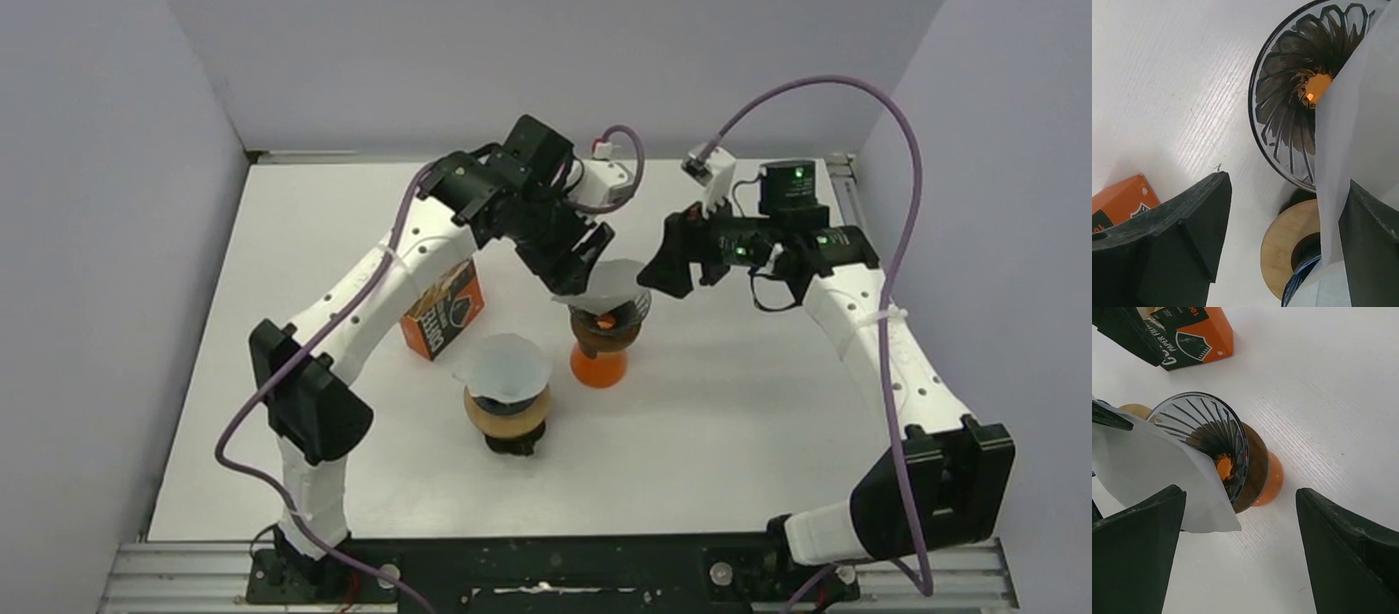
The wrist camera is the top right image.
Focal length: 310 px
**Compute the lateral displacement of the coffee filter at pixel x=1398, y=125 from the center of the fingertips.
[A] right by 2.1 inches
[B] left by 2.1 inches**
[A] right by 2.1 inches

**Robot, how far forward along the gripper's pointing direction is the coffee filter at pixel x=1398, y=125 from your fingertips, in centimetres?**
1.3 centimetres

